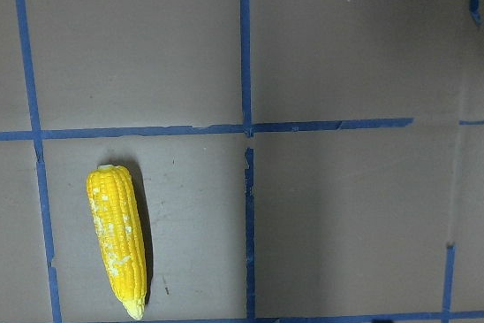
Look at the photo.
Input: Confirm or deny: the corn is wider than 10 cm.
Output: No
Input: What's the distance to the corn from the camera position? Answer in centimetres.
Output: 42.7 cm, roughly.
